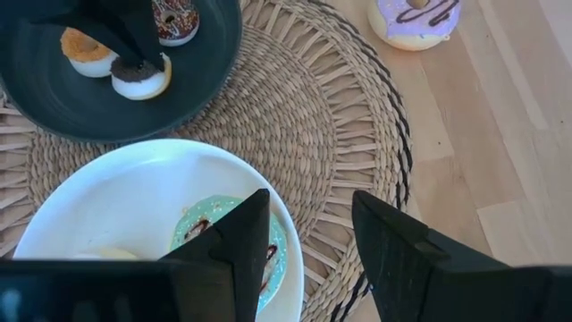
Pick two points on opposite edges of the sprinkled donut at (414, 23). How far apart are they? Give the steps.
True size ≈ 7.3 cm
Opposite edges: (372, 25), (456, 25)
Size in pixels = 456 - 372 = 84 px
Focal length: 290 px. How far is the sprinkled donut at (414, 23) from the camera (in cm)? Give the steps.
Distance = focal length · true size / size in pixels = 290 · 7.3 / 84 = 25.2 cm
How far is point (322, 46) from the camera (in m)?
0.273
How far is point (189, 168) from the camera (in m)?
0.232
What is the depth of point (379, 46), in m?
0.276
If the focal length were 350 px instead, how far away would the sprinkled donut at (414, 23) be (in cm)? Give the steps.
Distance = focal length · true size / size in pixels = 350 · 7.3 / 84 = 30.4 cm
